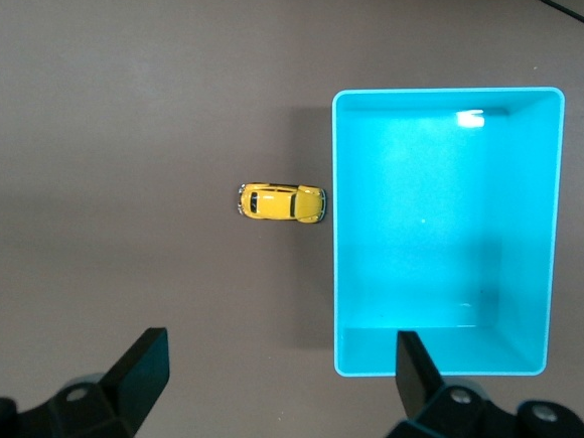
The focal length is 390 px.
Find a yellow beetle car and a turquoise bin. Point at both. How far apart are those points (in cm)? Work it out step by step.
Yellow beetle car: at (263, 200), depth ≈ 49.0 cm
Turquoise bin: at (446, 173), depth ≈ 51.2 cm
Difference across the image ≈ 24.1 cm
Depth difference = 51.2 - 49.0 = 2.2 cm
Total distance = √(difference across the image² + depth difference²) = √(24.1² + 2.2²) = 24.2 cm
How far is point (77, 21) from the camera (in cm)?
50.0
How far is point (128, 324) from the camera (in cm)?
55.3
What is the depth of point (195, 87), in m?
0.507
